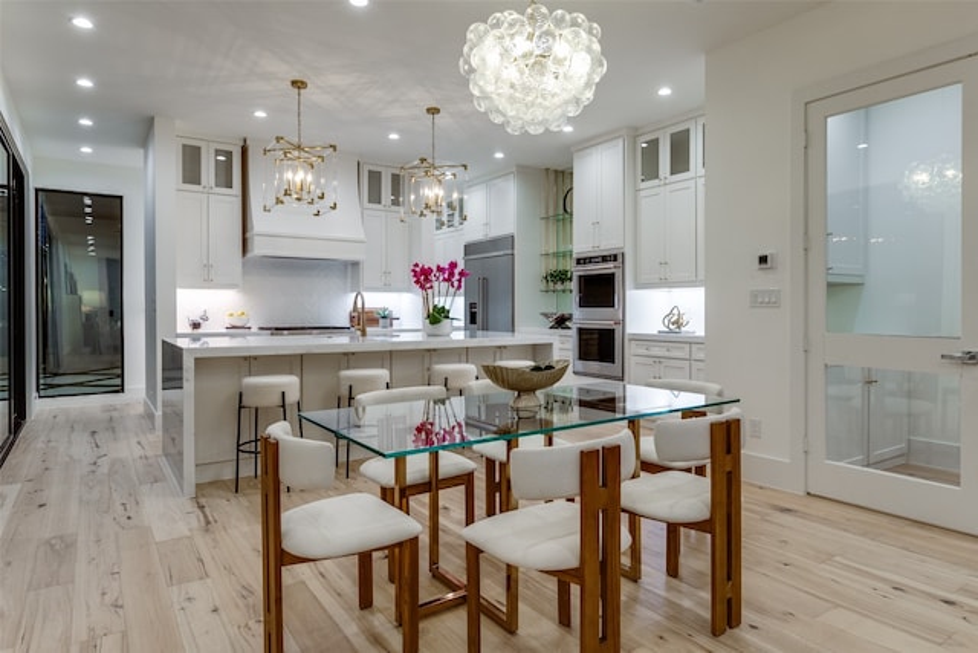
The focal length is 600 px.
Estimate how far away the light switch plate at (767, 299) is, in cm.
376.8
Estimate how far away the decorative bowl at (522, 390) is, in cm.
230.7
